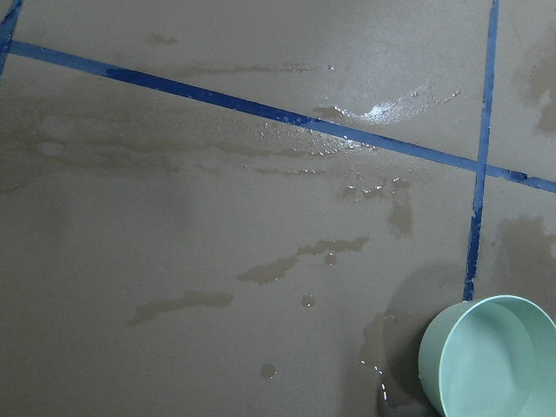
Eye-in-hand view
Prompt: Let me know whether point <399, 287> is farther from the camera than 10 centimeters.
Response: Yep

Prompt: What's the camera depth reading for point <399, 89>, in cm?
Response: 35.6

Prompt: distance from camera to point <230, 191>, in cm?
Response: 31.0

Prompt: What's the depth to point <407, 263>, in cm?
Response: 34.2

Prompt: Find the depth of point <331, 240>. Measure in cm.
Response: 32.7

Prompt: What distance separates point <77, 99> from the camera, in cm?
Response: 28.8

